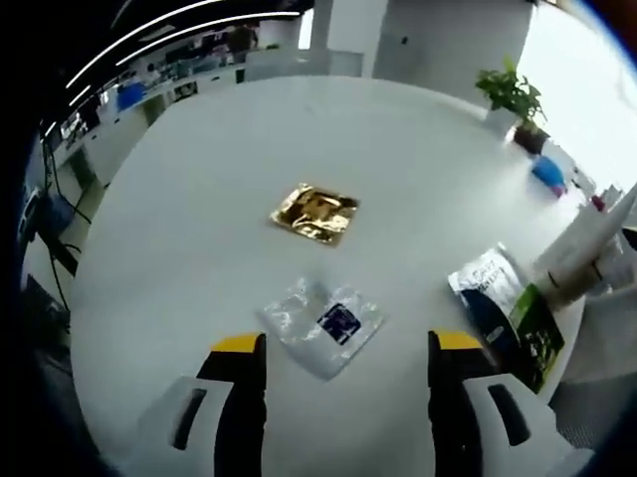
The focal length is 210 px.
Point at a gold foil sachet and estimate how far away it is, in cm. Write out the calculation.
Location: (316, 213)
Endpoints: (281, 201), (349, 224)
Span in the image = √((349 - 281)² + (224 - 201)²) = 72 px
Actual span ≈ 6.7 cm
Depth = focal length × actual span / span in the image = 210 × 6.7 / 72 = 19.5 cm
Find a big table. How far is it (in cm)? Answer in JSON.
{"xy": [199, 199], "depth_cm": 18.5}
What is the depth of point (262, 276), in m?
0.144
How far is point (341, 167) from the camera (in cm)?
23.8
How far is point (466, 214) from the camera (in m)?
0.216
